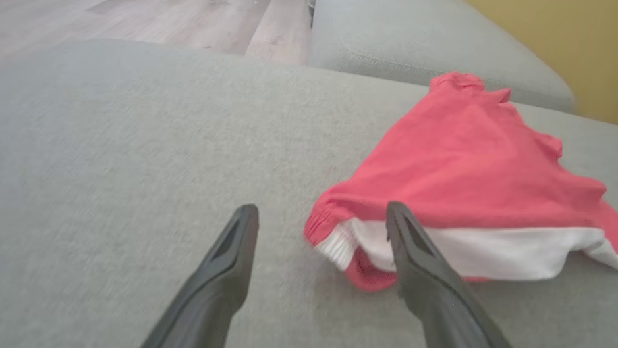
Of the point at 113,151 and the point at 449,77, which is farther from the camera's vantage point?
the point at 449,77

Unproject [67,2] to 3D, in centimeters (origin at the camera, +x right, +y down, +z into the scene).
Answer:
(-111.2, -79.0, 152.5)

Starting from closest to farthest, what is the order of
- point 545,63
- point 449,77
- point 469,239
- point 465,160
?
point 469,239, point 465,160, point 449,77, point 545,63

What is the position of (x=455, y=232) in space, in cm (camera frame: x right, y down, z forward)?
(7.6, 3.0, 16.7)

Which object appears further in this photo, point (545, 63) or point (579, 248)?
point (545, 63)

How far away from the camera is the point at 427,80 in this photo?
636 millimetres

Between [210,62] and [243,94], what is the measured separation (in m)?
0.093

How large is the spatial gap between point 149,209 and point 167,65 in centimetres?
22.2

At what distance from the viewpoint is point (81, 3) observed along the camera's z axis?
1.535 meters

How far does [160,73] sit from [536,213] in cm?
35.4

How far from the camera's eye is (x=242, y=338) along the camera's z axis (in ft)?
0.533

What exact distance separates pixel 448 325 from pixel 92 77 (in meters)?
0.382

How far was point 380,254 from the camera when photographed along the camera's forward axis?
17.0cm

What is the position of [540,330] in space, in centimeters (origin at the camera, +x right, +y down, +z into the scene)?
(13.8, 9.3, 18.5)

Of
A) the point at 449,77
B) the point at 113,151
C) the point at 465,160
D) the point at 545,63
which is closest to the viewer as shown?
the point at 465,160

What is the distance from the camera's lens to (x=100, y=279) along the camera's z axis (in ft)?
0.570

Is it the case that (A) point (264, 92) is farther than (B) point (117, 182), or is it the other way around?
(A) point (264, 92)

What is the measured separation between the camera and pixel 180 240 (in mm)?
196

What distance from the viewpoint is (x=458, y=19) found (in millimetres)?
879

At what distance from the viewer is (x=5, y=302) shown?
159 millimetres

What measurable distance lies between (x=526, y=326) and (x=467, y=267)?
0.062 meters

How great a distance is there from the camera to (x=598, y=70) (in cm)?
68.6

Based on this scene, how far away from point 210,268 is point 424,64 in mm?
654
